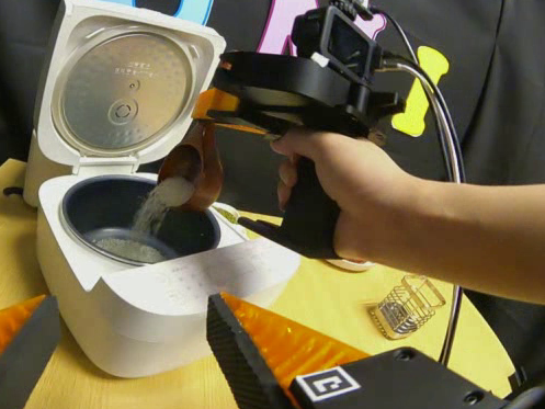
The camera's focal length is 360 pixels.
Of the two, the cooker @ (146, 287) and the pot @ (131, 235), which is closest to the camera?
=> the cooker
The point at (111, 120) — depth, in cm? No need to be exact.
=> approx. 41 centimetres
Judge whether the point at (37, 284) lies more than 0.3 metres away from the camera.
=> yes
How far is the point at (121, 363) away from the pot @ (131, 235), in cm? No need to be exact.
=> approx. 26 centimetres
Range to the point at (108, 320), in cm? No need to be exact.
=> approx. 26 centimetres
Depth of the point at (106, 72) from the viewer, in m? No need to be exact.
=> approx. 0.35 metres
